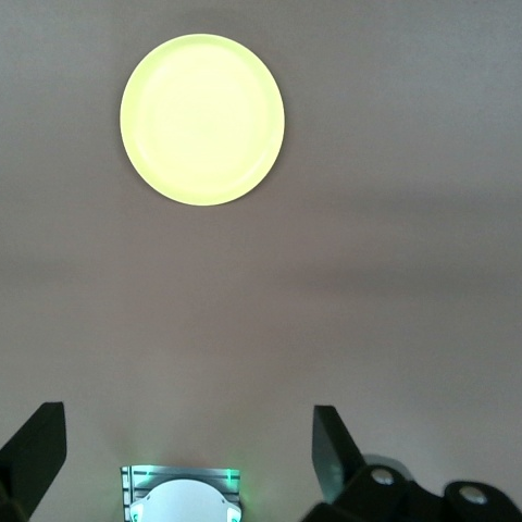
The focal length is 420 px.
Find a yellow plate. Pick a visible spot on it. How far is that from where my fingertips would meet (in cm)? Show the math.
Where the fingertips would meet: at (193, 415), depth ≈ 16.4 cm
Yellow plate: at (202, 108), depth ≈ 47.9 cm
Forward = object depth - fingertip depth = 47.9 - 16.4 = 31.5 cm
Right of the fingertips ≈ -1.0 cm
Down from the fingertips ≈ -23.6 cm
Total distance = √(forward² + right² + down²) = √(31.5² + (-1.0)² + (-23.6)²) = 39.4 cm
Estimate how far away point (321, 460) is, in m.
0.135
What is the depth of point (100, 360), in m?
0.606
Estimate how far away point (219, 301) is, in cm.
56.9
